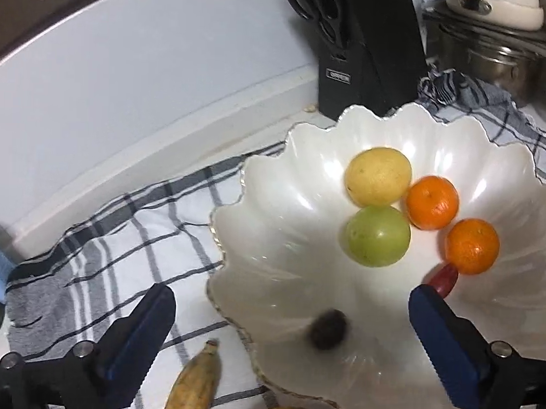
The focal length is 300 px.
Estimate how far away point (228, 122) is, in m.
0.39
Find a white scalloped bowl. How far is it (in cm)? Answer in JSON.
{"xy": [276, 233], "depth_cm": 25.5}
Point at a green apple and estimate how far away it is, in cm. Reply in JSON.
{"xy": [377, 235], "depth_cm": 20.9}
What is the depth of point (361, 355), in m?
0.19
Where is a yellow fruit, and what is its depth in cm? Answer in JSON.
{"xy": [377, 175], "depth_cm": 24.3}
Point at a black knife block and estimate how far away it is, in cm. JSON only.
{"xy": [364, 32], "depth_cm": 29.3}
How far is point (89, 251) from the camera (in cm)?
30.4
